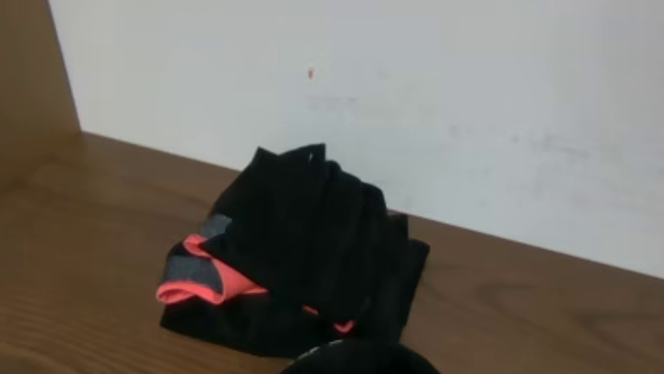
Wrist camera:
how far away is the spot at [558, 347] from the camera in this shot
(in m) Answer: Close to 0.565 m.
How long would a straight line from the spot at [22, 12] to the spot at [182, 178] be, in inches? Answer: My estimate is 10.8 in.
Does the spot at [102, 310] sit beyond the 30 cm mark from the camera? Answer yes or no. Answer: yes
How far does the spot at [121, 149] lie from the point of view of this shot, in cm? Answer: Approximately 79.0 cm.
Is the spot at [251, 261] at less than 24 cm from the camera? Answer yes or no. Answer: no
